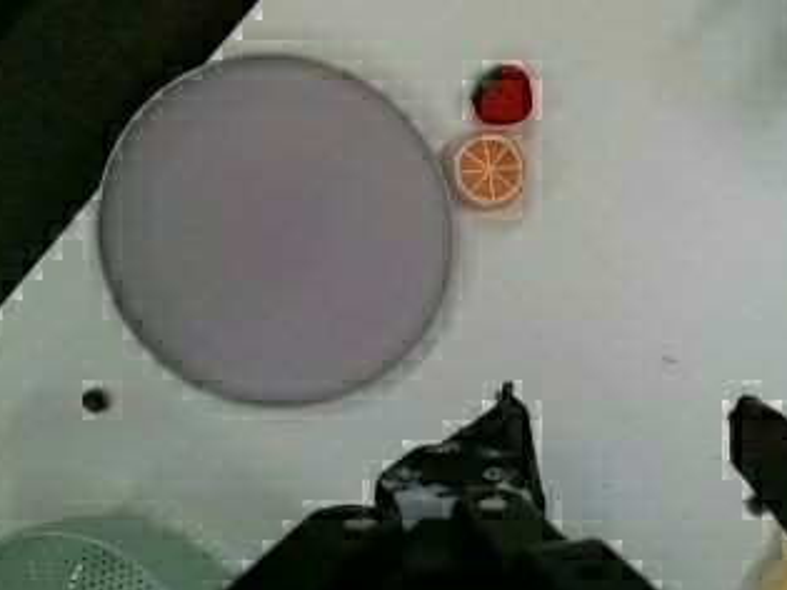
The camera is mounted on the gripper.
[request] For my lab report, what is the width of the plate? Answer in a sentence.
[reply] Width-wise, the plate comes in at 23.0 cm.
